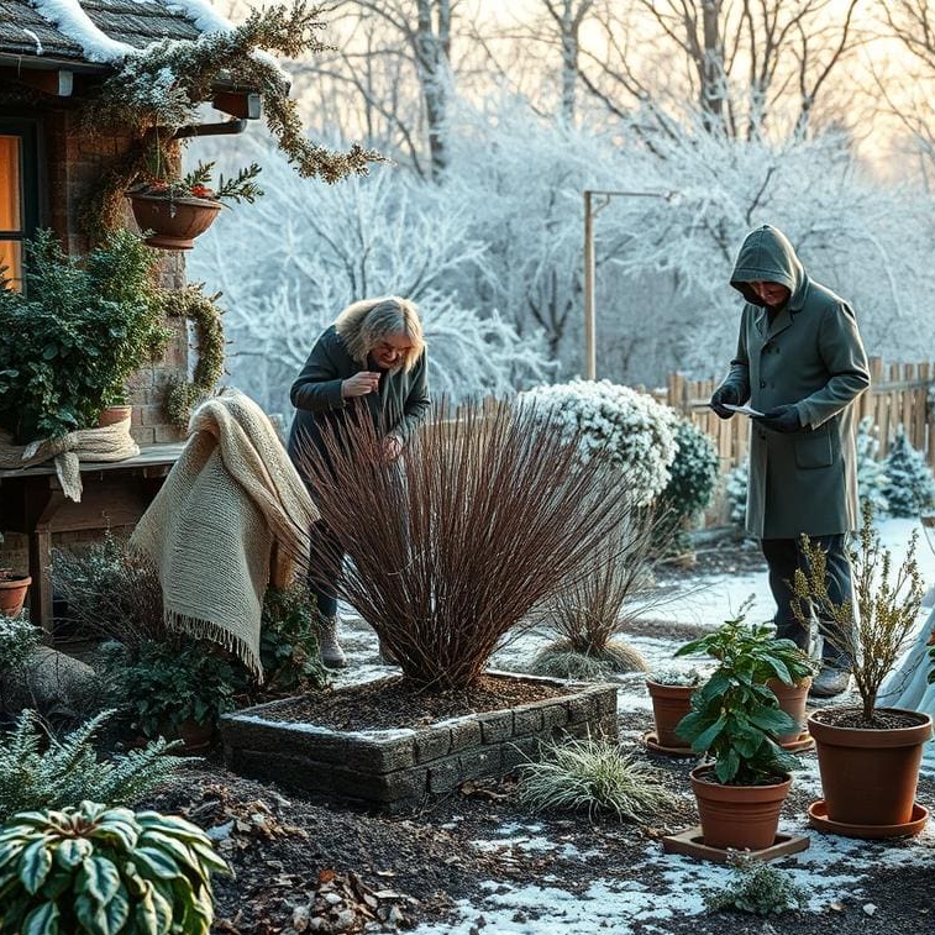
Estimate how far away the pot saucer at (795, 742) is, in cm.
597.7
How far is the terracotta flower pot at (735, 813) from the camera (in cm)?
462.1
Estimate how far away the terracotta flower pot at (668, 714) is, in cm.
583.6
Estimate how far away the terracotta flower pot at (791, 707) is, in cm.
587.9
